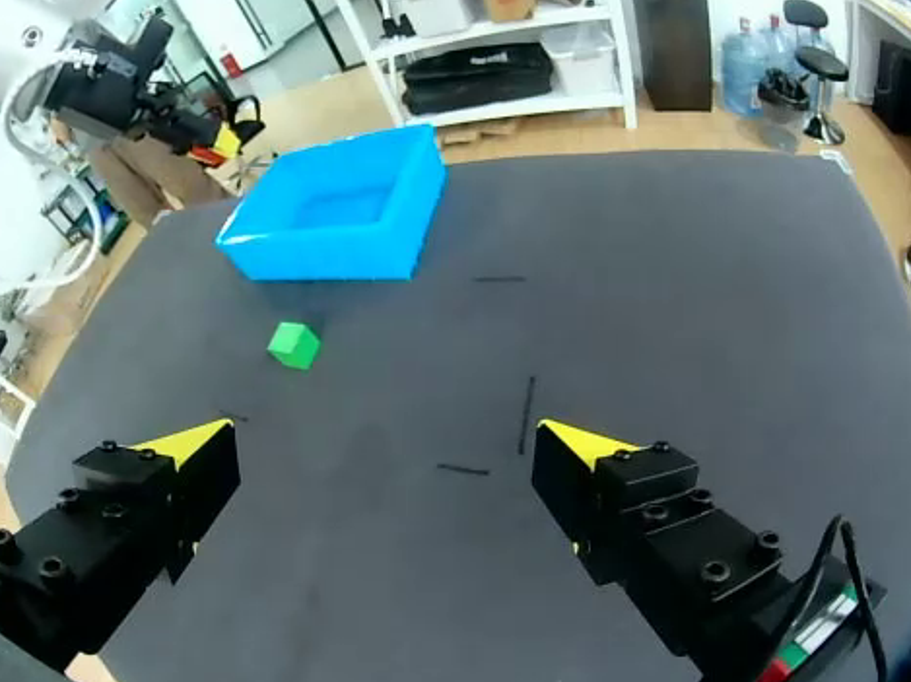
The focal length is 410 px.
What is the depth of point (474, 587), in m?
0.196
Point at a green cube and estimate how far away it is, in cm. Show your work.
Position in the image: (294, 344)
Endpoints: (275, 334), (316, 355)
Apparent size = √((316 - 275)² + (355 - 334)²) = 46 px
Real size ≈ 4.2 cm
Depth = focal length × real size / apparent size = 410 × 4.2 / 46 = 37.4 cm
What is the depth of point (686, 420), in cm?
20.8
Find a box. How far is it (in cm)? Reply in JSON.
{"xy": [311, 249], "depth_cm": 38.5}
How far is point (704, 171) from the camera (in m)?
0.326
